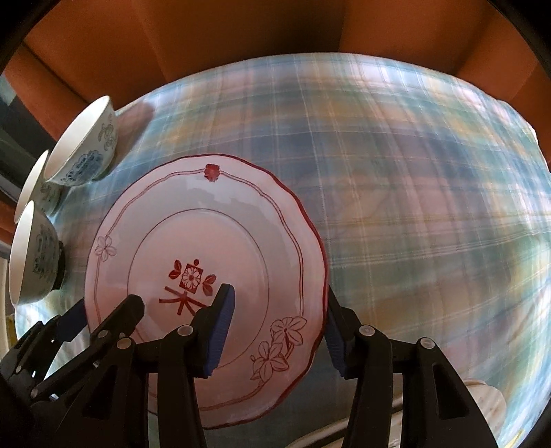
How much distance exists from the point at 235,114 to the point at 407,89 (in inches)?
8.61

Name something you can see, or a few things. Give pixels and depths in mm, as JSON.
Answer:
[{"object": "plate", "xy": [207, 248], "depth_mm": 126}, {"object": "tablecloth", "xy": [413, 190], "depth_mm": 141}]

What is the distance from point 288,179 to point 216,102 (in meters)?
0.14

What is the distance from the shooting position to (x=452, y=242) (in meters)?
0.12

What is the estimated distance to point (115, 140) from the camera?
0.575ft

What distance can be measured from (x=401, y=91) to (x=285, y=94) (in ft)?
0.48

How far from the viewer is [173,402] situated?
39 mm

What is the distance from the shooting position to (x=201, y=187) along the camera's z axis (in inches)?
4.93

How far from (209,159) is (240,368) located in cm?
12.1

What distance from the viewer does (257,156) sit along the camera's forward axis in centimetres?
16.6

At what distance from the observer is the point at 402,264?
4.92 inches

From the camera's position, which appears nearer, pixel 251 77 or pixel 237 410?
pixel 237 410

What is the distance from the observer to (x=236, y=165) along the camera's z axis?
11.5 centimetres

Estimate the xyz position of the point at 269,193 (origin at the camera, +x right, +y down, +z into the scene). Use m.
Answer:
(-0.002, -0.022, 0.108)

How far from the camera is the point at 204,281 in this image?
12.3cm

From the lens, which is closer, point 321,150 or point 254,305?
point 254,305

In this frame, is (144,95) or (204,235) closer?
(204,235)

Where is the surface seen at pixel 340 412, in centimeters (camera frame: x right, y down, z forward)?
(4.3, 11.5, 9.8)
